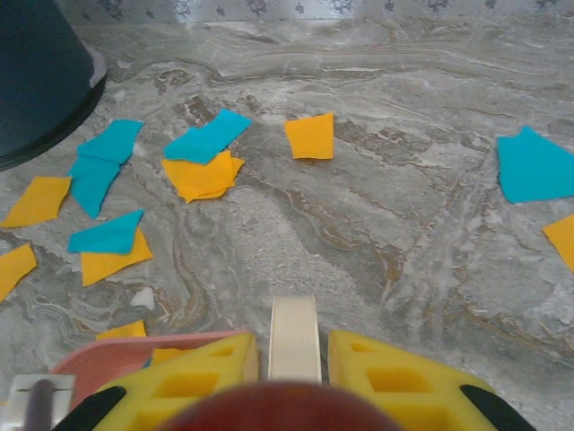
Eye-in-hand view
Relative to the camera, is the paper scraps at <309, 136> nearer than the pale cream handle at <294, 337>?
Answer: No.
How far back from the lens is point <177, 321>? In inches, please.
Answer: 10.6 in.
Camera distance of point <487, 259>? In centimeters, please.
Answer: 26.0 cm.
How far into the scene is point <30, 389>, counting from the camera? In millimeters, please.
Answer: 128 mm.
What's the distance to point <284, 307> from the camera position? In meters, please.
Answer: 0.106 m.
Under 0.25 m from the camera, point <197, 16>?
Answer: No.
